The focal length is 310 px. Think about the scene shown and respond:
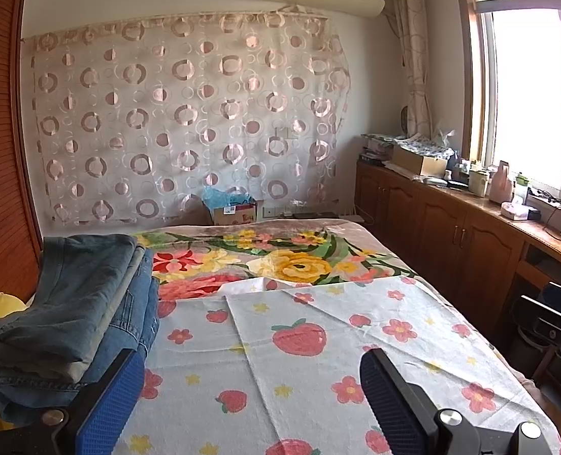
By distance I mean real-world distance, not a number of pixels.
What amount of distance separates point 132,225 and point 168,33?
4.498ft

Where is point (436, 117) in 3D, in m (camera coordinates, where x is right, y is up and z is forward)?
(1.095, 0.798, 1.918)

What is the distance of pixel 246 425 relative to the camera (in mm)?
281

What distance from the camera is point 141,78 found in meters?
1.74

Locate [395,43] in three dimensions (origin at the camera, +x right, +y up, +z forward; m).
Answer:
(0.930, 1.486, 2.069)

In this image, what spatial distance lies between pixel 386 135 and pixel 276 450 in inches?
94.81

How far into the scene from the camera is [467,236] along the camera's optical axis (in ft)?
4.64

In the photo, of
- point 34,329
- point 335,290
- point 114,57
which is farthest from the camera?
point 114,57

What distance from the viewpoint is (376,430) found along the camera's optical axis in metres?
0.28

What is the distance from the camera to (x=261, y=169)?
218.3 centimetres

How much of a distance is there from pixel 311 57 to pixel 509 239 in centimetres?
169.2

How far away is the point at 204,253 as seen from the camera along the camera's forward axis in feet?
4.09

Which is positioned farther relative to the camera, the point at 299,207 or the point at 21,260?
the point at 299,207

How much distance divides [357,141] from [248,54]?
101.2cm

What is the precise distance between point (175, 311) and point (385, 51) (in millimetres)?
2436

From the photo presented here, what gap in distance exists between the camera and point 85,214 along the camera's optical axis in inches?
74.58

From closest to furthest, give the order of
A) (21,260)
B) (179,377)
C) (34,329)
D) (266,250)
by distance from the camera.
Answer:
(34,329) → (179,377) → (21,260) → (266,250)

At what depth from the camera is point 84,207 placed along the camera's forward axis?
6.166 ft

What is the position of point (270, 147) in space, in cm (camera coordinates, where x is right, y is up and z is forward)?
(-6.4, 56.3, 214.7)

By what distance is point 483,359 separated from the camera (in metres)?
0.37

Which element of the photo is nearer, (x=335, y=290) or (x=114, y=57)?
(x=335, y=290)

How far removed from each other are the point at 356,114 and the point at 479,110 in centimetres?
92.1

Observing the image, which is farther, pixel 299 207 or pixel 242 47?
pixel 299 207
